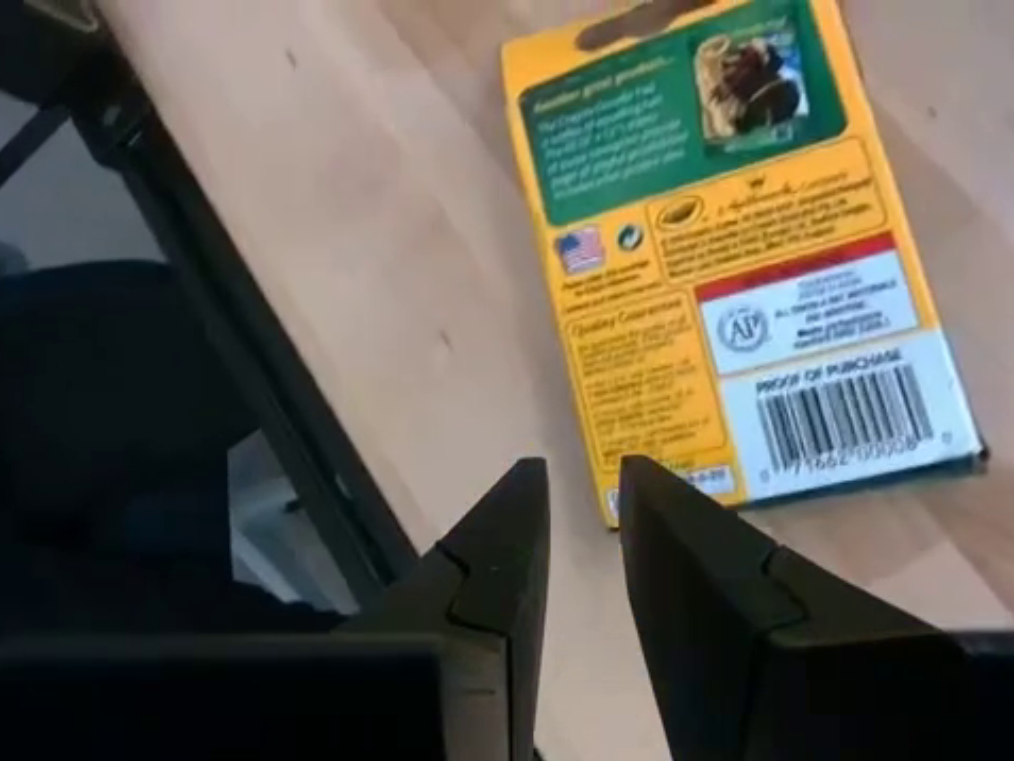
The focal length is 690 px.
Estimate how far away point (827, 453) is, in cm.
13.7
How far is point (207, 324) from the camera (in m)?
0.191
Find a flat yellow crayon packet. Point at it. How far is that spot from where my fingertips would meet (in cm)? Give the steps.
Where the fingertips would meet: at (601, 501), depth ≈ 10.9 cm
Flat yellow crayon packet: at (742, 254), depth ≈ 14.4 cm
Ahead = object depth - fingertip depth = 14.4 - 10.9 = 3.5 cm
Right of the fingertips ≈ 3.3 cm
Down from the fingertips ≈ -4.6 cm
Total distance = sqrt(ahead^2 + right^2 + down^2) = sqrt(3.5^2 + 3.3^2 + (-4.6)^2) = 6.7 cm
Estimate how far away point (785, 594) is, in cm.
6.5
